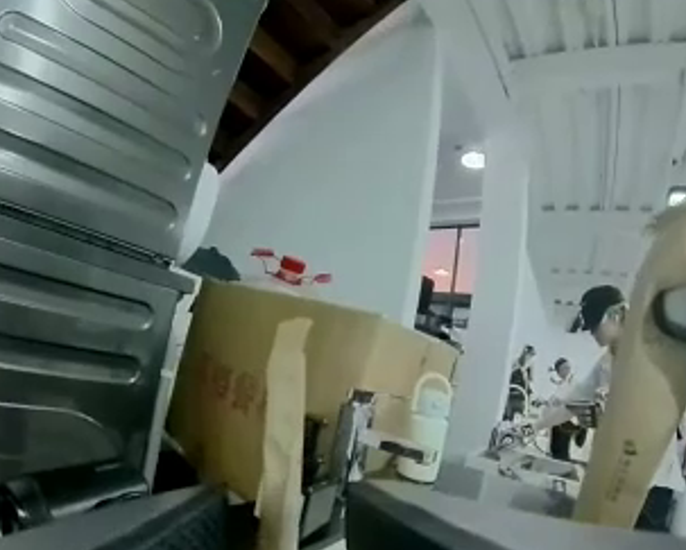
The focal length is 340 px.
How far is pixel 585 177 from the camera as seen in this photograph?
9.260ft

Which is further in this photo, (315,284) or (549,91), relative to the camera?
(549,91)

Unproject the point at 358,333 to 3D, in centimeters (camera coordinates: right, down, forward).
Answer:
(2.9, 10.2, 59.2)

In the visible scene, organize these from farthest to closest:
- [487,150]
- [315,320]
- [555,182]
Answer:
[555,182], [487,150], [315,320]

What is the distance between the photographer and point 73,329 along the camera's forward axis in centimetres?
40.3

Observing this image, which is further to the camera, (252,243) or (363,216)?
(252,243)

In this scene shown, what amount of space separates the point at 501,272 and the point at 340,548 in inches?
73.70

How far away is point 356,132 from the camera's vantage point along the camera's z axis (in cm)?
158.2

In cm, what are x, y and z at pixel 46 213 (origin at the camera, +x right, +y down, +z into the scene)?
(-40.7, -10.0, 37.6)

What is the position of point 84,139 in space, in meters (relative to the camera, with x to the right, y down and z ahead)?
(-0.374, -0.218, 0.417)

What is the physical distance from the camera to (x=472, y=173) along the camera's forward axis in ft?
12.677

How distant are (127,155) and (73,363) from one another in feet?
1.108

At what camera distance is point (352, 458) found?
0.463m

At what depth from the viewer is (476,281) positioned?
199.0 cm

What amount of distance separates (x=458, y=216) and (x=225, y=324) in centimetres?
462.5

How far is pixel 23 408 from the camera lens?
331mm

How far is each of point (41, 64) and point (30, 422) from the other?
528mm

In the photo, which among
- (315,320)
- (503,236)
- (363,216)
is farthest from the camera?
(503,236)

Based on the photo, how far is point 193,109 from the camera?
56.8 cm

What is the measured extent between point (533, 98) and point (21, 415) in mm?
2612

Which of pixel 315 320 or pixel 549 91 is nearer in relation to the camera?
pixel 315 320

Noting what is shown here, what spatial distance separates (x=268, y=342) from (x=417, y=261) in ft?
2.439

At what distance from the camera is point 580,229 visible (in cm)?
364.3
